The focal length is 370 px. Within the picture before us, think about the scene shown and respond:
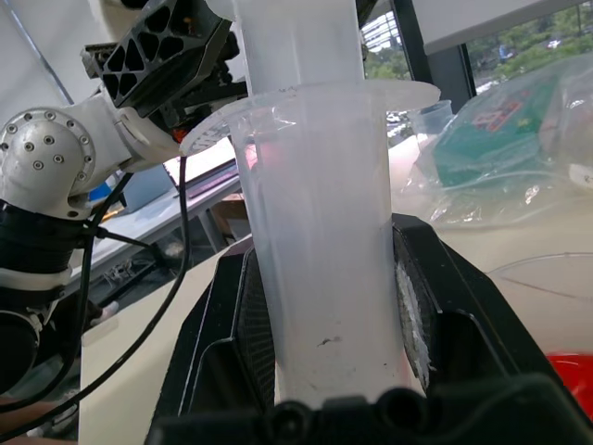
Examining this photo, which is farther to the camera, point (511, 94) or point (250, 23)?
point (511, 94)

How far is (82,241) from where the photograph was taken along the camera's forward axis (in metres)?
0.252

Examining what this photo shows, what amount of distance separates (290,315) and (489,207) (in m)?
0.385

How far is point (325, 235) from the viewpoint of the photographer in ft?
0.250

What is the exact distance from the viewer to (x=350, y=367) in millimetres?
82

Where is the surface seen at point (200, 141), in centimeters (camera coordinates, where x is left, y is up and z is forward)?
(2.2, 2.0, 8.9)

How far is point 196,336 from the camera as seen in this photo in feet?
0.209

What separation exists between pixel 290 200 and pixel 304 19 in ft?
0.125

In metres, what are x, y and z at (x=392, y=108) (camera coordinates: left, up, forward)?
(-0.023, 0.026, 0.082)

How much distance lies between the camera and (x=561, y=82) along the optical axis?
35.3 centimetres

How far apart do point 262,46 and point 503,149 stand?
1.231 ft

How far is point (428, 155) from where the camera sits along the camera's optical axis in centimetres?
43.7

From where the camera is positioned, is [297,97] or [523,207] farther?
[523,207]

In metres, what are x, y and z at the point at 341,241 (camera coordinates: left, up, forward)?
(-0.010, -0.004, 0.076)

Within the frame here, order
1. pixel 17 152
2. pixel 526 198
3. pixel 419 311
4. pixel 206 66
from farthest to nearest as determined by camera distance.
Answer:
pixel 526 198, pixel 17 152, pixel 206 66, pixel 419 311

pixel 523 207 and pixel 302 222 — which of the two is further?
pixel 523 207

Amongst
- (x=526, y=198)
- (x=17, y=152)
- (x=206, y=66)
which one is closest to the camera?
(x=206, y=66)

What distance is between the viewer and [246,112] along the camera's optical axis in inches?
3.00

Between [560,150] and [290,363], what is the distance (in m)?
0.381

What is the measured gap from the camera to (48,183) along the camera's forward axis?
8.44 inches

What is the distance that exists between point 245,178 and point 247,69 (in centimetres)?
2.6

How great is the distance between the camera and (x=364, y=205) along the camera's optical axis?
0.253 ft

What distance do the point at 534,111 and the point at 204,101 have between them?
35.4cm
